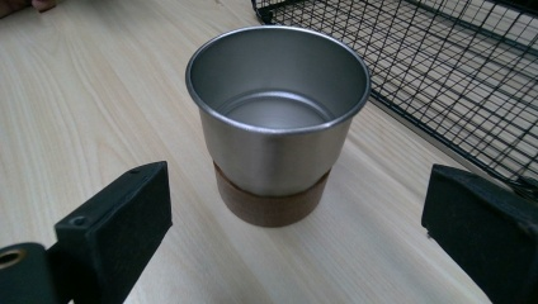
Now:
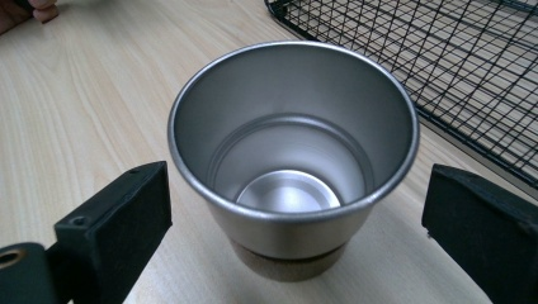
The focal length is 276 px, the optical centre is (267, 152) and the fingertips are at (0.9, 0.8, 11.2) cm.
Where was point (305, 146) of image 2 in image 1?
[284, 117]
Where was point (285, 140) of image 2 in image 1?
[272, 112]
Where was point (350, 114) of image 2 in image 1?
[322, 84]
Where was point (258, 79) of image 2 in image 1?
[252, 55]
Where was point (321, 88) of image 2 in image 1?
[302, 65]
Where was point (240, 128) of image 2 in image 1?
[235, 97]
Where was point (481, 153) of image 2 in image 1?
[445, 144]
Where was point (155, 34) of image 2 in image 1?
[151, 29]
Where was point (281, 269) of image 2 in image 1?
[266, 207]
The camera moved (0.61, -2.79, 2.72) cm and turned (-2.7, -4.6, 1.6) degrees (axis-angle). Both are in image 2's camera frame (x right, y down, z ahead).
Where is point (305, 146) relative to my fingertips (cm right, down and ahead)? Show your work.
In image 1: (284, 117)
Lens distortion: small
With the camera's turn undone = (284, 117) rotated by (2.7, 4.6, -1.6) degrees = (305, 103)
Disparity in y = 103 - 146 = -43 px
Pixels from centre = 103 - 152 = -49 px
Depth = (focal length * move down - pixels from centre * move ahead) / disparity = (276 * (-2.79) - (-49) * 2.72) / (-43) = (-770.04 - (-133.28)) / (-43) = -636.76 / (-43) = 14.8 cm
Right of the camera = (x - centre x) * depth / focal length = (305 - 267) * 14.8 / 276 = 2.0 cm
Down from the camera = (y - centre y) * depth / focal length = (146 - 152) * 14.8 / 276 = -0.3 cm
Offset = (right, down, depth) - fingertips = (2.0, -0.3, 14.8) - (0.9, 0.8, 11.2) = (1.1, -1.1, 3.6) cm
If I closed now, would that point be between the fingertips? no
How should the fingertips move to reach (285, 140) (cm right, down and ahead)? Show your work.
In image 1: (272, 112)
Lens distortion: small
With the camera's turn undone = (272, 112) rotated by (2.7, 4.6, -1.6) degrees = (293, 98)
Disparity in y = 98 - 140 = -42 px
Pixels from centre = 98 - 152 = -54 px
Depth = (focal length * move down - pixels from centre * move ahead) / disparity = (276 * (-2.79) - (-54) * 2.72) / (-42) = (-770.04 - (-146.88)) / (-42) = -623.16 / (-42) = 14.8 cm
Right of the camera = (x - centre x) * depth / focal length = (285 - 267) * 14.8 / 276 = 1.0 cm
Down from the camera = (y - centre y) * depth / focal length = (140 - 152) * 14.8 / 276 = -0.6 cm
Offset = (right, down, depth) - fingertips = (1.0, -0.6, 14.8) - (0.9, 0.8, 11.2) = (0.1, -1.4, 3.6) cm
If I closed now, would that point be between the fingertips? no
